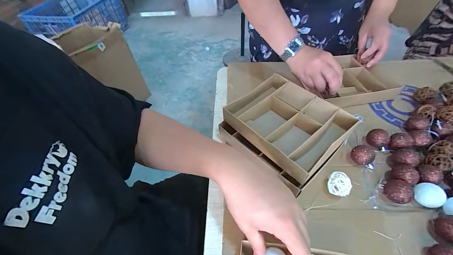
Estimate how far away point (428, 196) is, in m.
0.315
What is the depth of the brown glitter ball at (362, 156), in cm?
38.4
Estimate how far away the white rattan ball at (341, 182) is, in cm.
34.8
